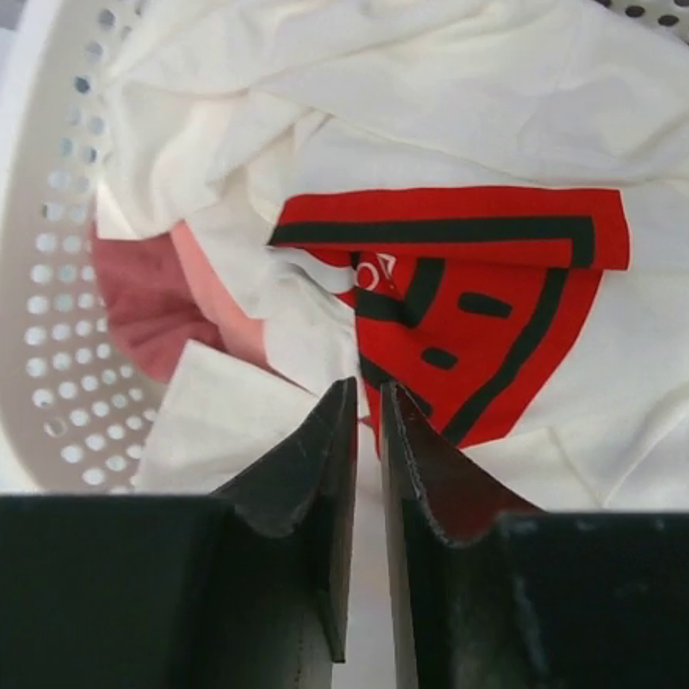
- how far left or right do the fingers have to go to be in line with the white cloth at pixel column 326, row 66
Reply in plain English.
- From here, 1.3 cm to the left.
- How far past the fingertips, in the pointing direction, is the white cloth at pixel column 326, row 66? Reply in plain English.
- Roughly 10.5 cm.
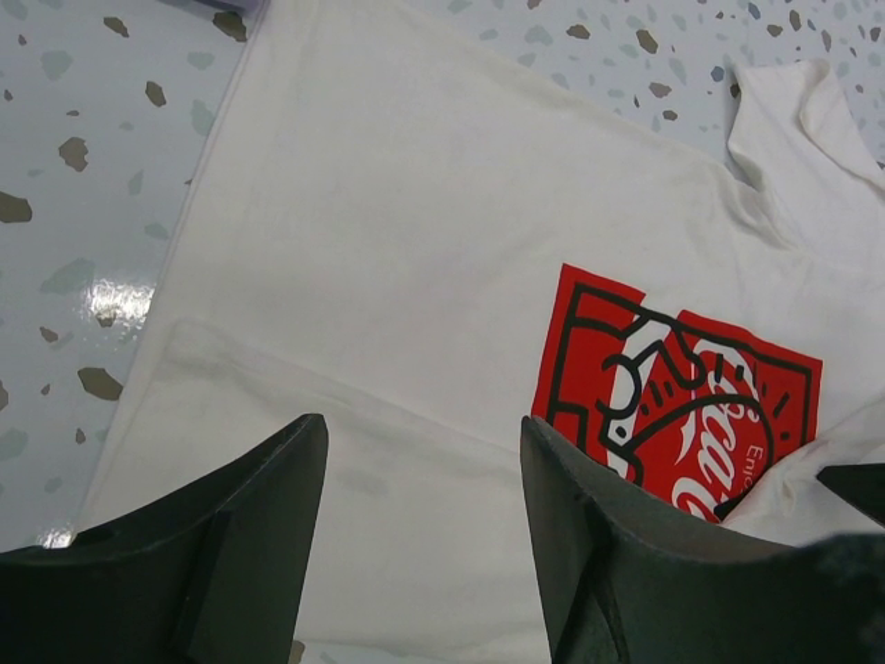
- how far left or right do the fingers have to go to be in line with the white cloth at pixel column 397, row 192
Reply in plain English.
- From here, 2.2 cm to the left.
- How far past the fingertips, in the pointing direction, is the white cloth at pixel column 397, row 192? Reply in plain English.
- Roughly 19.6 cm.
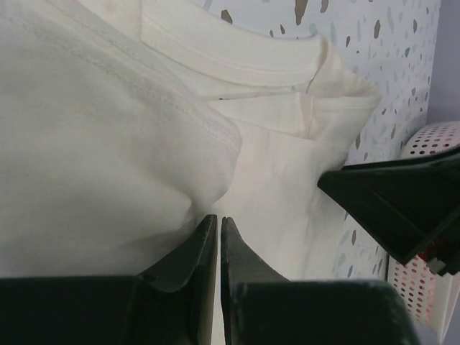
- how far left or right do the fingers have to go to be in line with the white cloth at pixel column 120, row 147
Reply in plain English.
- From here, 3.9 cm to the left.
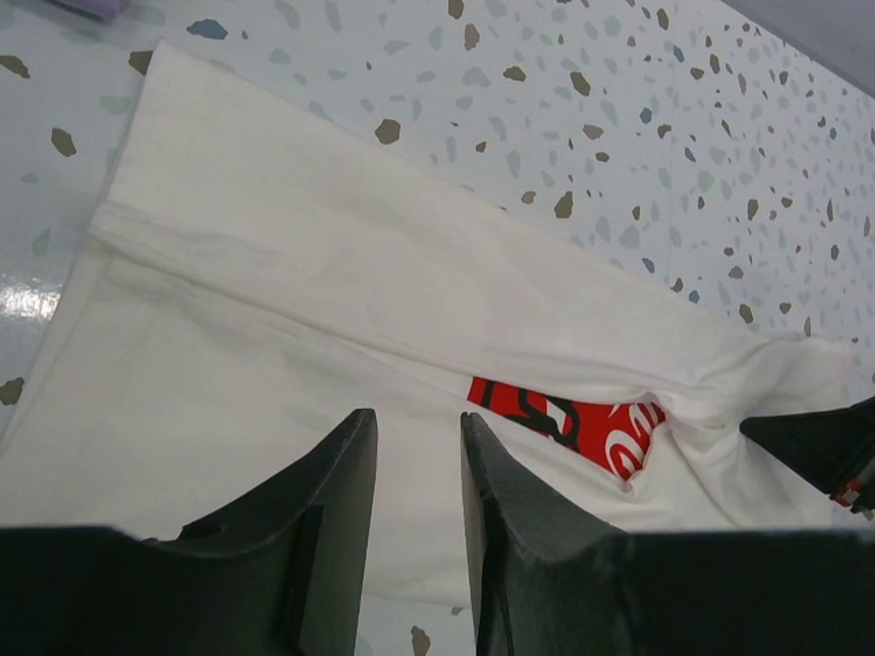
- how far left or right do the fingers have to go to be in line with the white cloth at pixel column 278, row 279
Reply in plain English.
- From here, 8.2 cm to the left.
